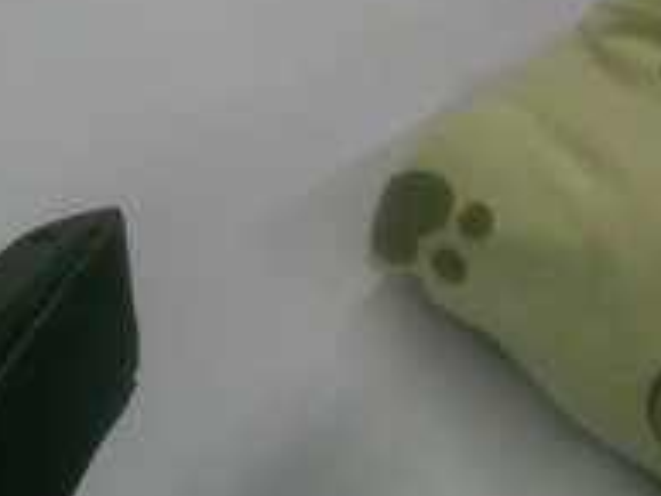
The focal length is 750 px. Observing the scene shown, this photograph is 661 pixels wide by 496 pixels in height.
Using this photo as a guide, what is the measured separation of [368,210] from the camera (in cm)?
19.4

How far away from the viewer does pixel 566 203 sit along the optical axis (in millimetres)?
145

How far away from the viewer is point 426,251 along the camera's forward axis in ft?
0.506

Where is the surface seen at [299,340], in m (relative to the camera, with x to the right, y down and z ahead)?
(-0.006, 0.020, 0.167)

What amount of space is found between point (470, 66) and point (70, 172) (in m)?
0.129

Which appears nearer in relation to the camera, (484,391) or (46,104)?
(484,391)

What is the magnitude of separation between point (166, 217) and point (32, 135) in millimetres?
46

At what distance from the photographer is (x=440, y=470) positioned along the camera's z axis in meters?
0.150

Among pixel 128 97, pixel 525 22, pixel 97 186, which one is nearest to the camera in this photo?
pixel 97 186

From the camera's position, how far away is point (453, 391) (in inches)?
6.37

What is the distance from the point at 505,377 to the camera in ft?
0.542

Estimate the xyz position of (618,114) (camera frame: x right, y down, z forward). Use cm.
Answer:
(6.2, -2.9, 15.4)

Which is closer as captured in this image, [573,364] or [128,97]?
[573,364]

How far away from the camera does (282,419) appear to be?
0.507 feet

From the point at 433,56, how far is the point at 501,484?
0.473 feet

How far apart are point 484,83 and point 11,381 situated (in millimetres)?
195

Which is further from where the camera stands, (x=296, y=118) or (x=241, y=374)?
(x=296, y=118)

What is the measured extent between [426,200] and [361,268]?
36mm

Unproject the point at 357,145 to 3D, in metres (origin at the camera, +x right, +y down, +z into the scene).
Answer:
(0.008, -0.029, 0.210)

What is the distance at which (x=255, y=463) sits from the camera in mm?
148

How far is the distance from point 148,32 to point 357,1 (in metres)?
0.074

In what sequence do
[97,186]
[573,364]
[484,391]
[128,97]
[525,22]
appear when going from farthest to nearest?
[525,22]
[128,97]
[97,186]
[484,391]
[573,364]

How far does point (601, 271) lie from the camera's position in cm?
14.0
